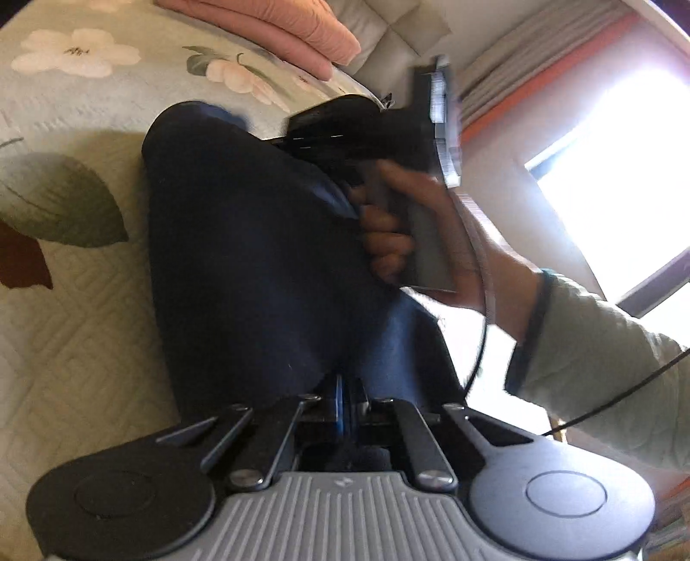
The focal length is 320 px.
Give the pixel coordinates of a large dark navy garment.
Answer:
[242, 259]

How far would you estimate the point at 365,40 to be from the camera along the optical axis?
3.412 ft

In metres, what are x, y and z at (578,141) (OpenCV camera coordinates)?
(1.283, -0.896, 1.233)

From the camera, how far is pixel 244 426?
8.5 centimetres

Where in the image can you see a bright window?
(625, 172)

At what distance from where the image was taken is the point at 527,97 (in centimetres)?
128.5

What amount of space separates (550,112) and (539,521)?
6.596ft

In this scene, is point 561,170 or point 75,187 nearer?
point 75,187

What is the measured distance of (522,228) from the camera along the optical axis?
1476 millimetres

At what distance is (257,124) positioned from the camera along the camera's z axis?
276mm

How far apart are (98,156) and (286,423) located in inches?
6.88

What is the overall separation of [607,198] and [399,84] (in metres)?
1.23

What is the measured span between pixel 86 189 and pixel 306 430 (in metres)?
0.16

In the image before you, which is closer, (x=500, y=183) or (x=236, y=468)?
(x=236, y=468)

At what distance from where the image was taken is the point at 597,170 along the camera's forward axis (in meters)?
1.20

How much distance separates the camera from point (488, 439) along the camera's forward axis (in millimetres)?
79

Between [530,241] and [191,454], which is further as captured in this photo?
[530,241]

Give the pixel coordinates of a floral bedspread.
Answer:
(76, 328)

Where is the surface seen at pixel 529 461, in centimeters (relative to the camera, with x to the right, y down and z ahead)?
(4.4, 3.6, 6.1)

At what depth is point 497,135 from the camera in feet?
4.91
